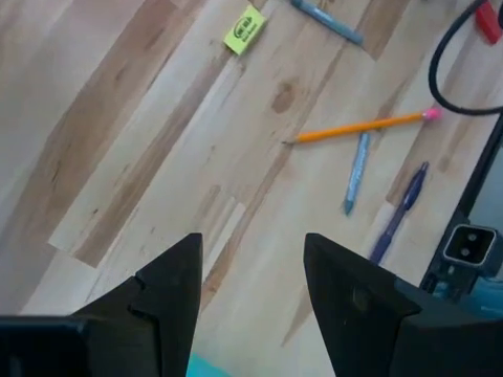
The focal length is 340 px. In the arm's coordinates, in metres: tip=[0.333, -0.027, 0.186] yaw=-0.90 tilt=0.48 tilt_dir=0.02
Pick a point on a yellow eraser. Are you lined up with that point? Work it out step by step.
Yellow eraser: at (246, 28)
Spot straight below the gripper: (173, 219)
Error right in the picture ≈ 0.065 m
Error up in the picture ≈ 0.175 m
Picture right, in the arm's axes = (cos(yaw), sin(yaw)) = (cos(-0.90), sin(-0.90)) = (0.622, -0.783)
Picture up, in the arm's axes = (-sin(yaw), cos(yaw)) = (0.783, 0.622)
Move = error right * picture right + error up * picture up = 0.065 * (0.622, -0.783) + 0.175 * (0.783, 0.622) = (0.177, 0.058) m
Goal = tip + move = (0.333, -0.027) + (0.177, 0.058) = (0.510, 0.031) m
Length of the move = sqrt(0.177^2 + 0.058^2) = 0.186 m
Lined up (within 0.02 m)? 0.186 >= 0.02, so no
